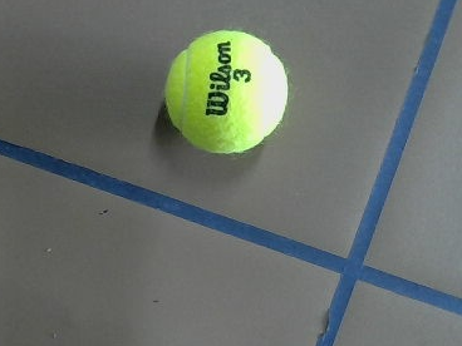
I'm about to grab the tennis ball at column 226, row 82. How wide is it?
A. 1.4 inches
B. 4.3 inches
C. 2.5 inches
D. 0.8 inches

C

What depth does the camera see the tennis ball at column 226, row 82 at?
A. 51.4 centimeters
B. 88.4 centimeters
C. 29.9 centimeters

C

